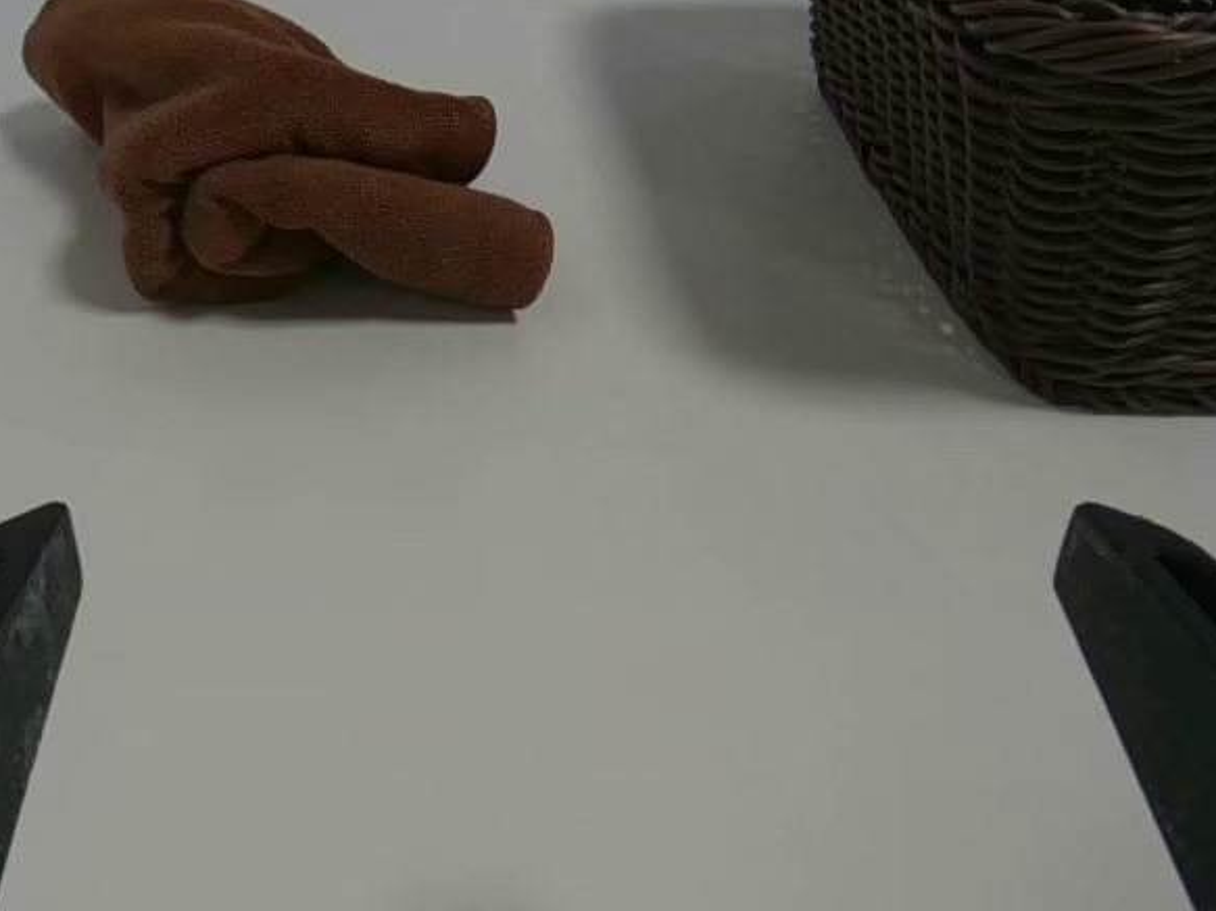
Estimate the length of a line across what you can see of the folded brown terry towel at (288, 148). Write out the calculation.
Physical size: about 7.3 cm
Opposite edges: (222, 308), (330, 50)
Size in pixels = sqrt((330 - 222)^2 + (308 - 50)^2) = 280 px
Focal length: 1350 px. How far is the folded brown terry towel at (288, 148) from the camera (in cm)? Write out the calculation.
Depth = focal length * physical size / size in pixels = 1350 * 7.3 / 280 = 35.2 cm
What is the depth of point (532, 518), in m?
0.300
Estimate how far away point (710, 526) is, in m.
0.299
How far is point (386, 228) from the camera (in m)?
0.336
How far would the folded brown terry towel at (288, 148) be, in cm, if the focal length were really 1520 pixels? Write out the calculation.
Depth = focal length * physical size / size in pixels = 1520 * 7.3 / 280 = 39.6 cm
